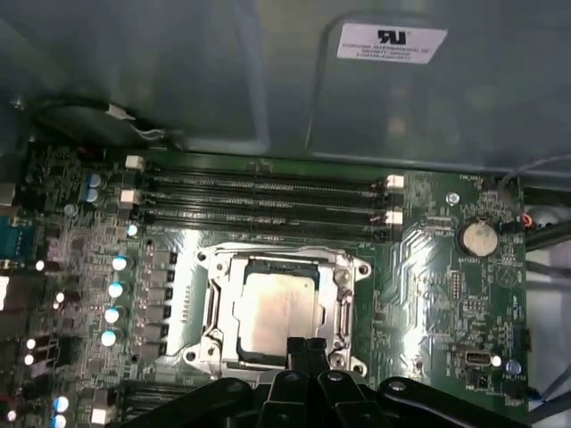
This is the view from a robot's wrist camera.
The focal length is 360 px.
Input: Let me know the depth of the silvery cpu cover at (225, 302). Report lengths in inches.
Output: 7.8 inches
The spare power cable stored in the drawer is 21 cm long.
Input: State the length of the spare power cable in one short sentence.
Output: The spare power cable is 21 cm long.
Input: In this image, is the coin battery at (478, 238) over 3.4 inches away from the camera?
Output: Yes
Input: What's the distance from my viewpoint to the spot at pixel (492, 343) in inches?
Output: 7.9 inches
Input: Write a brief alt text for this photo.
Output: Robot gripper over a computer motherboard
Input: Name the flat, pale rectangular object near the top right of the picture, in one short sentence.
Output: It is a white label with black printing on it.
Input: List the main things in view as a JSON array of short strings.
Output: ["green circuit board", "processor in a metal socket frame", "memory slots", "round coin battery", "capacitors", "white label", "metal case panel", "cables", "black gripper"]
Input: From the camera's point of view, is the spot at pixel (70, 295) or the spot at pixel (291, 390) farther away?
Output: The spot at pixel (70, 295)
